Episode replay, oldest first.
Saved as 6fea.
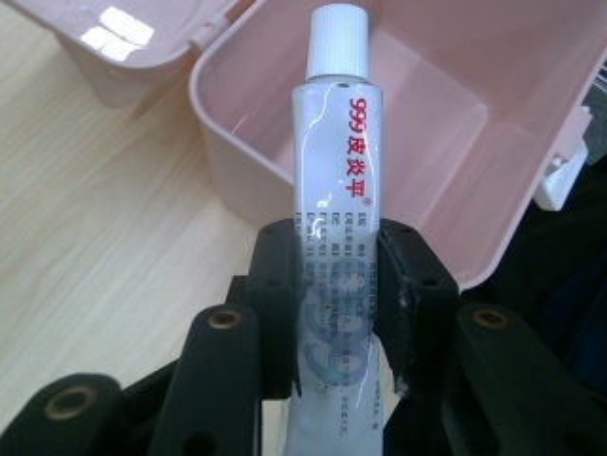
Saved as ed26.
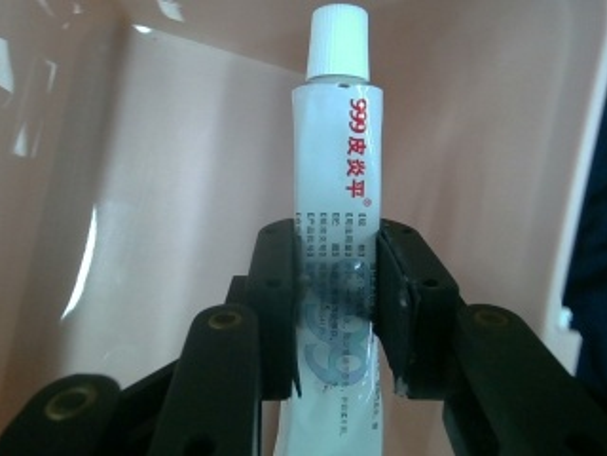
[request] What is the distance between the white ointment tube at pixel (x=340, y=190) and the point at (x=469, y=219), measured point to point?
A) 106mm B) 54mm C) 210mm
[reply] B) 54mm
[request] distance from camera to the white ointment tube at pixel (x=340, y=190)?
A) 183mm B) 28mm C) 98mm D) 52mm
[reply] C) 98mm
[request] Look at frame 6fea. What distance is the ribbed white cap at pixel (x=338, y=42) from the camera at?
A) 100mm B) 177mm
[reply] A) 100mm
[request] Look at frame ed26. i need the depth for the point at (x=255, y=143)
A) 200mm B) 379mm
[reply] A) 200mm
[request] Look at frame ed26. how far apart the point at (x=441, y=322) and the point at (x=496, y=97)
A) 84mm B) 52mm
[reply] A) 84mm
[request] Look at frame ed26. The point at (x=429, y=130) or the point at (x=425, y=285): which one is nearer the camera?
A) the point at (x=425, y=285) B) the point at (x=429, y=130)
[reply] A) the point at (x=425, y=285)
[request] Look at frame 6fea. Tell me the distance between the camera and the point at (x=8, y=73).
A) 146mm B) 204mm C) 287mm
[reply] C) 287mm
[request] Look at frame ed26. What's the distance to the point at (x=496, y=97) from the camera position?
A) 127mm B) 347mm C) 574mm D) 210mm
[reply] A) 127mm
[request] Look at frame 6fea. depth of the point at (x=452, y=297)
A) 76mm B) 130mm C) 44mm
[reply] A) 76mm
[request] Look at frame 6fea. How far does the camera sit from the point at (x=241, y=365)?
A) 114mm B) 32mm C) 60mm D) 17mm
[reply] C) 60mm
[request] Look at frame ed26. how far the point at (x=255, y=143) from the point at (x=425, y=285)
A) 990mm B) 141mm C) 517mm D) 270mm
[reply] B) 141mm
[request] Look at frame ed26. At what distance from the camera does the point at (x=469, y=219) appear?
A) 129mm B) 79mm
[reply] A) 129mm
